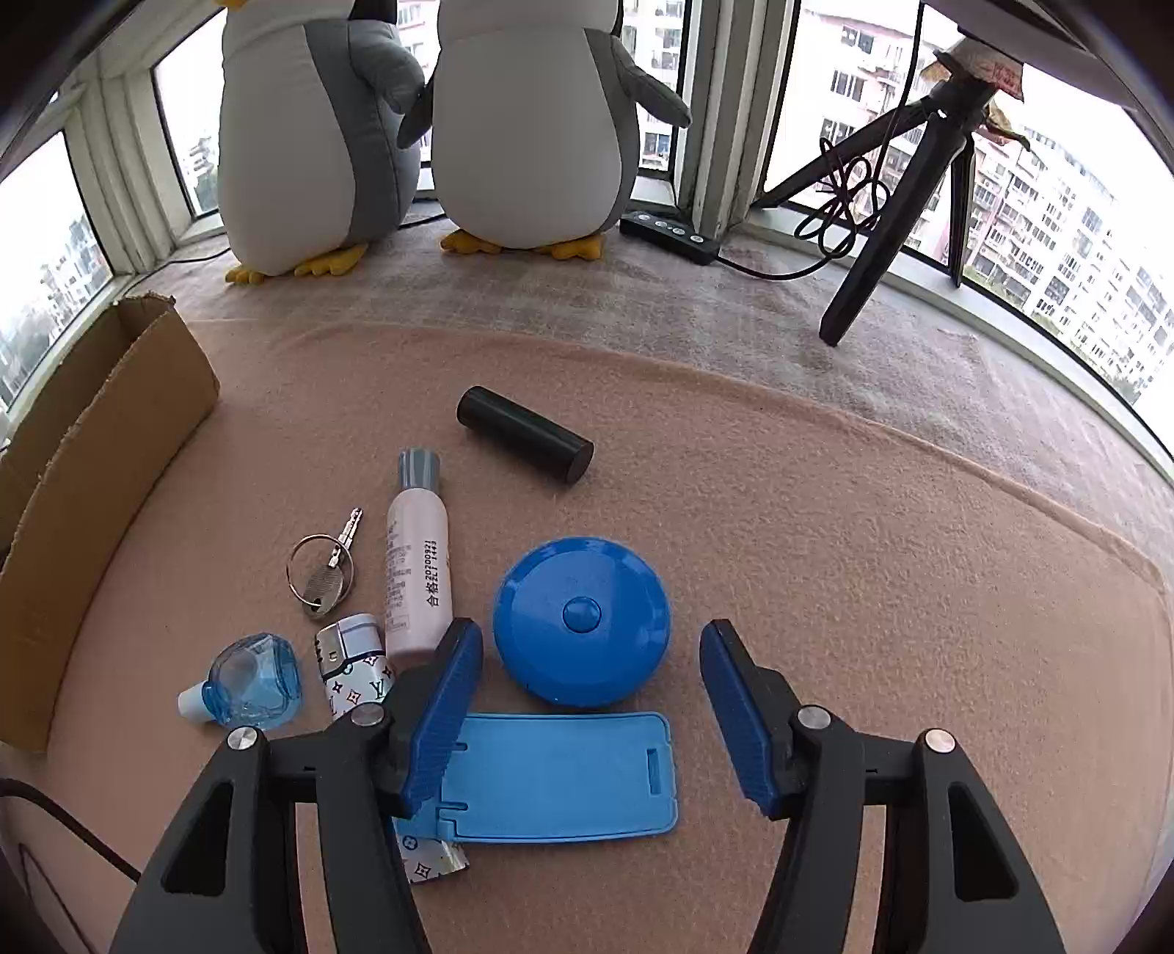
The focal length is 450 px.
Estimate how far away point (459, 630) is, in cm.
10.7
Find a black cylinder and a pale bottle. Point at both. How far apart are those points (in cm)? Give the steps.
Black cylinder: at (525, 435), depth ~ 15.3 cm
Pale bottle: at (417, 566), depth ~ 12.2 cm
Offset across the image ~ 5.0 cm
Depth offset = 15.3 - 12.2 = 3.1 cm
Total distance = sqrt(offset across the image**2 + depth offset**2) = sqrt(5.0**2 + 3.1**2) = 5.9 cm
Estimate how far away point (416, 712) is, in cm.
7.6
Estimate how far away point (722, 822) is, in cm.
10.3
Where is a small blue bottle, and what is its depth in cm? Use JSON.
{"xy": [250, 679], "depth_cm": 10.3}
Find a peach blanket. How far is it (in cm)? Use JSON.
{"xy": [844, 529], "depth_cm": 15.3}
